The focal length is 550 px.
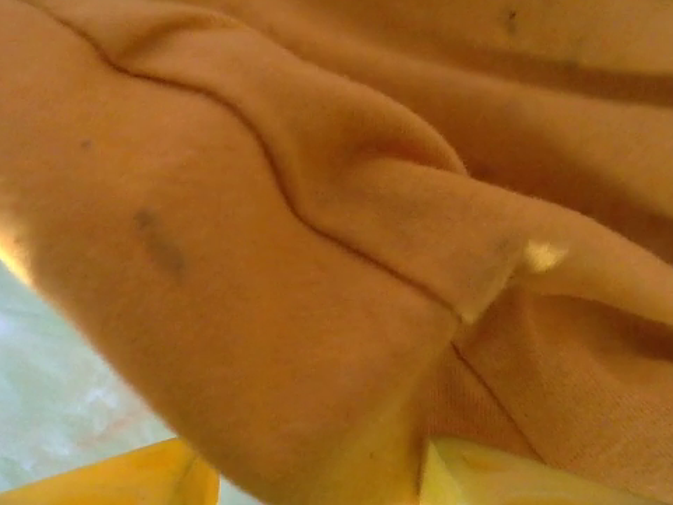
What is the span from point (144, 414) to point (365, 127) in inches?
3.66

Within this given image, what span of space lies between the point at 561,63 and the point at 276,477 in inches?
3.58

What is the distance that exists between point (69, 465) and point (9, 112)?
10.3cm

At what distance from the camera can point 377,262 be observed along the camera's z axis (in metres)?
0.09

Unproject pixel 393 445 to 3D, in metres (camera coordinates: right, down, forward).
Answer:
(0.009, 0.032, 0.091)

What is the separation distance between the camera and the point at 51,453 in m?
0.14

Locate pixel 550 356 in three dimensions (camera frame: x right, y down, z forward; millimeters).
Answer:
(39, 19, 102)

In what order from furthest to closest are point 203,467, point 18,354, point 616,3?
point 18,354, point 616,3, point 203,467

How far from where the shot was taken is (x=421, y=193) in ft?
0.31

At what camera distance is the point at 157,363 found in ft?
0.25

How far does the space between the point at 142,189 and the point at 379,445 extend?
5.5 centimetres

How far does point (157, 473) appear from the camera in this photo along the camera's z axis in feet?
0.24

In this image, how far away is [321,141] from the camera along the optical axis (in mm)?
94

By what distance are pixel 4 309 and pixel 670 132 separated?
0.15 metres

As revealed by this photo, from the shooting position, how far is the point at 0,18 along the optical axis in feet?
0.30

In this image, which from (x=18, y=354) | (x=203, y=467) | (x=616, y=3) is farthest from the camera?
(x=18, y=354)

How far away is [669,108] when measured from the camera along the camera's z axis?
10.7 centimetres

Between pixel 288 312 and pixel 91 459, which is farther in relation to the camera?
pixel 91 459

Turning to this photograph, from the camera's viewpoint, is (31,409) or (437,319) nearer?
(437,319)

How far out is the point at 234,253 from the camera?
85 mm

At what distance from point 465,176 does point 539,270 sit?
21mm

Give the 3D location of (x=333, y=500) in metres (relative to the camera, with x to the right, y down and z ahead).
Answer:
(0.000, 0.037, 0.082)

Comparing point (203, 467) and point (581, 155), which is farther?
point (581, 155)
